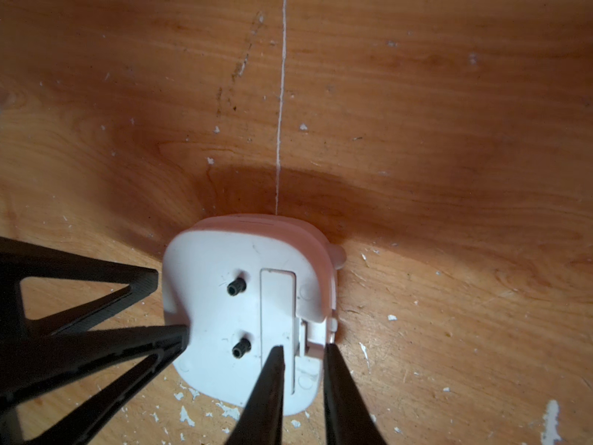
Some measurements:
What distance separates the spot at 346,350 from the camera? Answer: Approx. 15.5 cm
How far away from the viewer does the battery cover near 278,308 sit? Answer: Approx. 12.0 cm
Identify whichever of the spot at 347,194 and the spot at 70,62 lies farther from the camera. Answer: The spot at 70,62
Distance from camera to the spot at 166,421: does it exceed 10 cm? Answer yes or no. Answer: Yes
